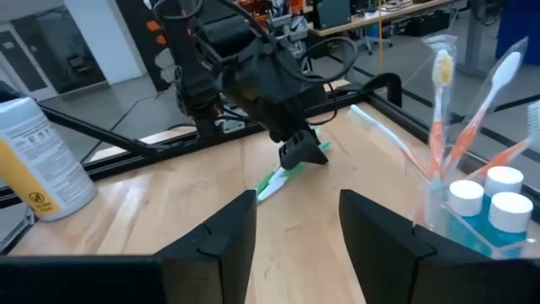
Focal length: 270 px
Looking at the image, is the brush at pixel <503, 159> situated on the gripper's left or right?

right

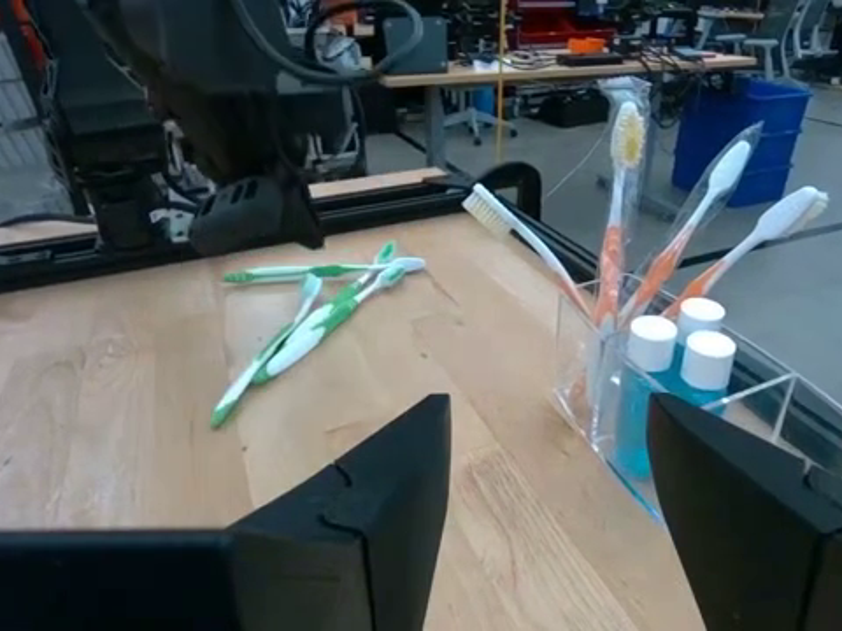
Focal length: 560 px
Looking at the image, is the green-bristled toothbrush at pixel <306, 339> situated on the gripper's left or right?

left

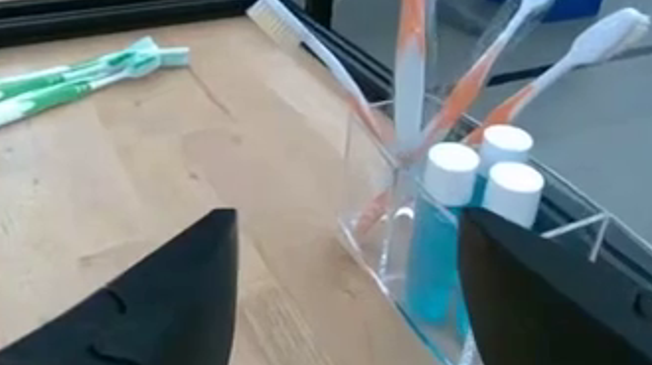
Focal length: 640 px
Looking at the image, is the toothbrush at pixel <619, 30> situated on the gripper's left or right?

right

